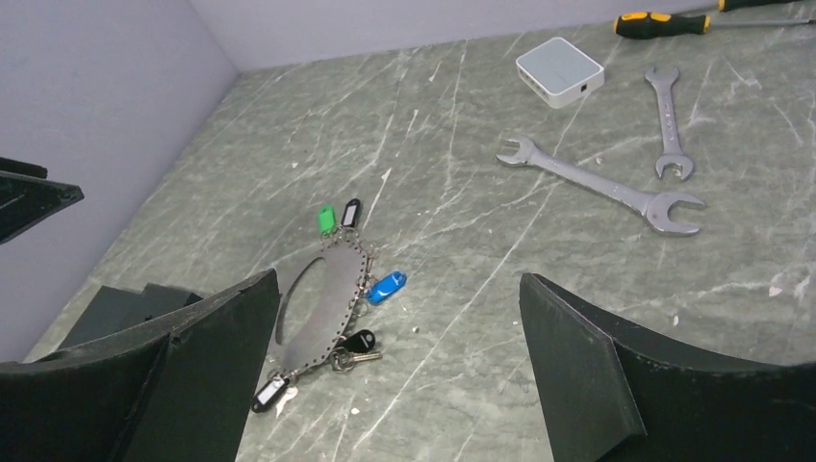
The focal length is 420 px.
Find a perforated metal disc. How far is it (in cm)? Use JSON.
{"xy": [304, 351], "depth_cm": 44.2}
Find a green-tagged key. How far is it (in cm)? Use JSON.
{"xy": [327, 221], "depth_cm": 54.5}
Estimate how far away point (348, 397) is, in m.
0.404
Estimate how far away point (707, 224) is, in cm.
36.9
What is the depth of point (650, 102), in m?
0.467
